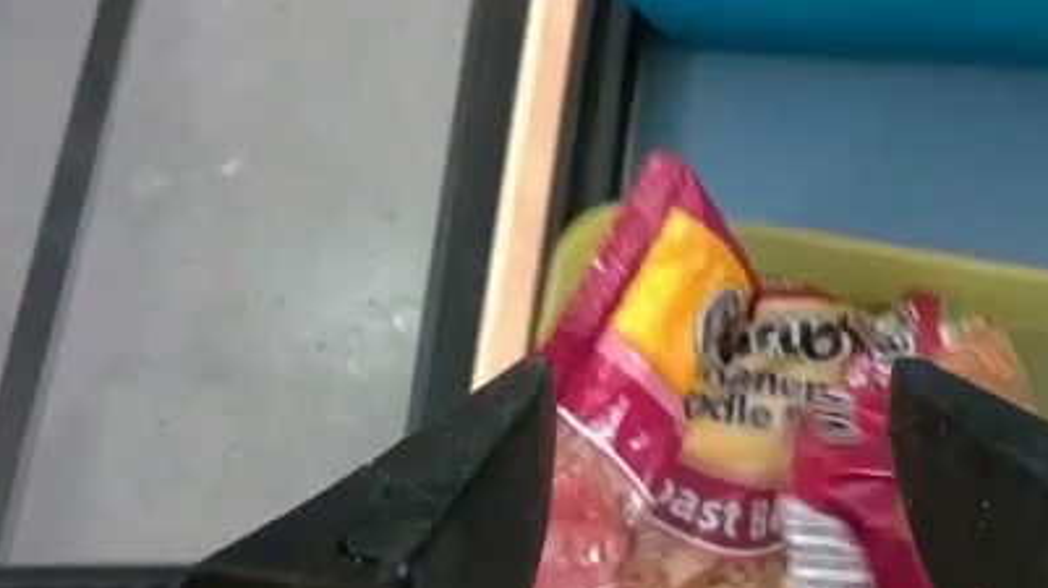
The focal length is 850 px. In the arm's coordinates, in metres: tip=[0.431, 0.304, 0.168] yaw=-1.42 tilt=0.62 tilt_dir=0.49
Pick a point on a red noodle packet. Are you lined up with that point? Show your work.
Red noodle packet: pixel (748, 474)
Where the gripper would land if lowered vertically: (788, 415)
Error right in the picture ~ -0.010 m
Error up in the picture ~ -0.015 m
Picture right, in the arm's axes = (cos(yaw), sin(yaw)) = (cos(-1.42), sin(-1.42)) = (0.150, -0.989)
Picture up, in the arm's axes = (-sin(yaw), cos(yaw)) = (0.989, 0.150)
Move = error right * picture right + error up * picture up = -0.010 * (0.150, -0.989) + (-0.015) * (0.989, 0.150) = (-0.016, 0.008) m
New position = tip + move = (0.431, 0.304) + (-0.016, 0.008) = (0.415, 0.312) m
Distance to move = sqrt((-0.016)**2 + 0.008**2) = 0.018 m
Lined up (within 0.02 m)? 0.018 < 0.02, so yes
